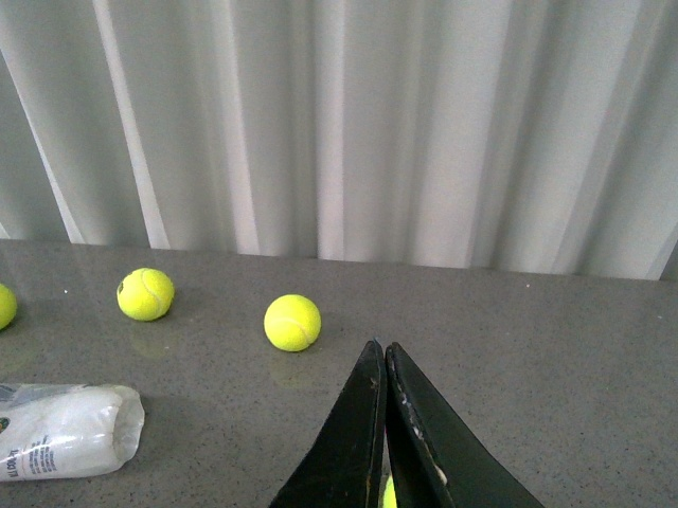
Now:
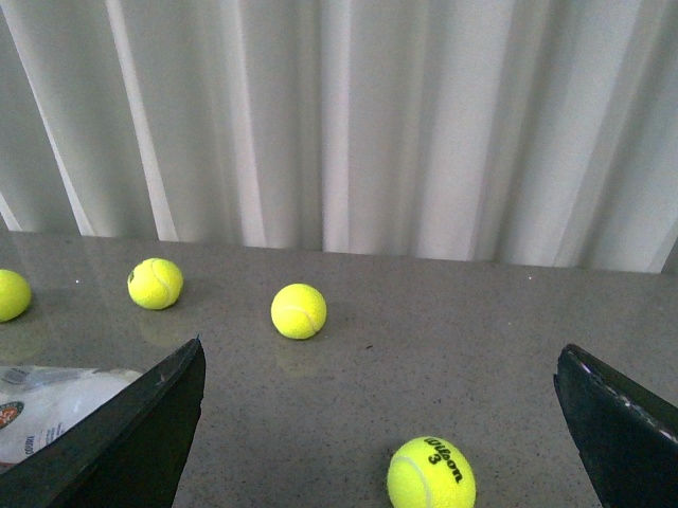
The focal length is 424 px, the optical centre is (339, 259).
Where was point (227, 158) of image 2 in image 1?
[219, 163]
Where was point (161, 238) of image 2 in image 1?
[153, 246]
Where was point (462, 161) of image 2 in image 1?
[459, 167]
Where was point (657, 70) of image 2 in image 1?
[656, 75]
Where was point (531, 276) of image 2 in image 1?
[529, 284]
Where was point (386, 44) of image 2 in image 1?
[381, 49]
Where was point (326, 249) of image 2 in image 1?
[321, 256]
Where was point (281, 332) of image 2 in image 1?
[274, 344]
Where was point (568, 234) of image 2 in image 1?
[566, 240]
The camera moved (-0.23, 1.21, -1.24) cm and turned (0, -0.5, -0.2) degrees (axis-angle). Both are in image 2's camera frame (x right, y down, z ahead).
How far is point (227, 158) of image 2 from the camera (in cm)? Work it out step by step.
Match in image 1: (219, 163)
Lens distortion: small
With the camera's turn undone = (219, 163) rotated by (0, 0.5, 0.2) degrees = (223, 163)
Disparity in y = 163 - 158 = 5 px, too small to triangulate
Depth ≈ 69.6 cm
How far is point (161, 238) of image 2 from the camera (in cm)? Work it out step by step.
Match in image 1: (153, 246)
Lens distortion: small
With the camera's turn undone = (153, 246) rotated by (0, 0.5, 0.2) degrees = (157, 245)
Disparity in y = 245 - 238 = 7 px, too small to triangulate
Depth ≈ 74.9 cm
